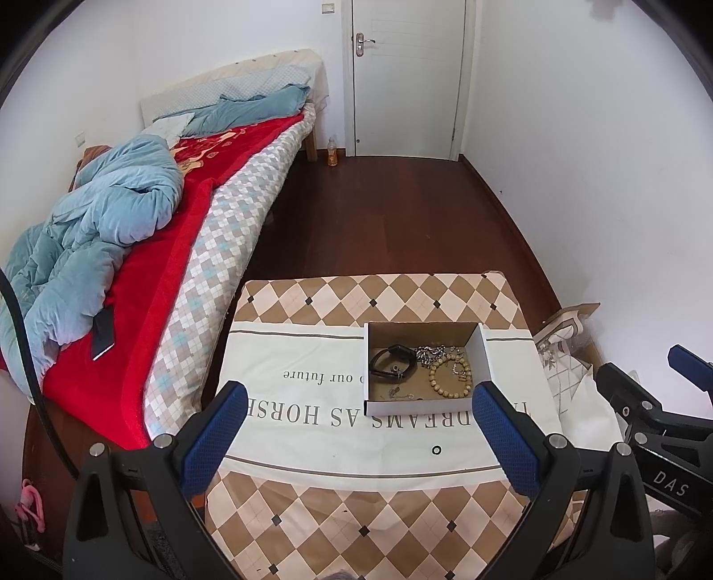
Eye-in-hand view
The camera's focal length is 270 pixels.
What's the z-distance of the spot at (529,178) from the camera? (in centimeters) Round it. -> Approximately 111 cm.
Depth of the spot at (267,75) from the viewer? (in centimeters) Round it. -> That's 134 cm.
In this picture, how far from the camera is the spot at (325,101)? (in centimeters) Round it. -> 162 cm.
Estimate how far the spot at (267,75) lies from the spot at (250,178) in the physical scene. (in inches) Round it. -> Estimated: 51 in.
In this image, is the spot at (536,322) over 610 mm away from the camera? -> yes
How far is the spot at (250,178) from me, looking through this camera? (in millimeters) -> Roughly 828 mm.
